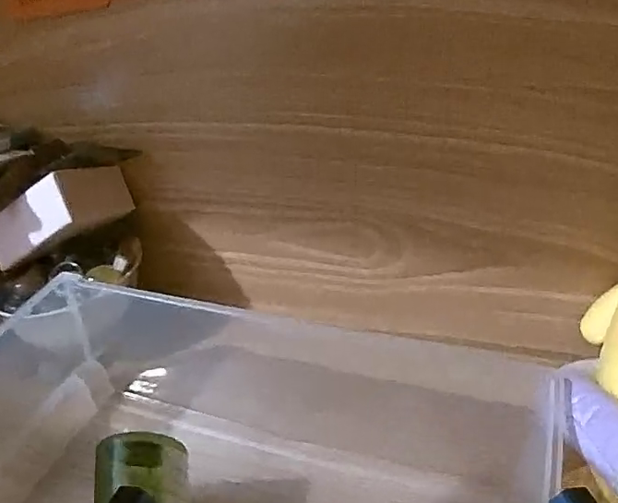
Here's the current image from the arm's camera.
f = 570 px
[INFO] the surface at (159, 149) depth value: 360 mm
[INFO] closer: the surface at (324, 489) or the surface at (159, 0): The surface at (324, 489)
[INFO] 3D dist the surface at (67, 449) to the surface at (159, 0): 264 mm
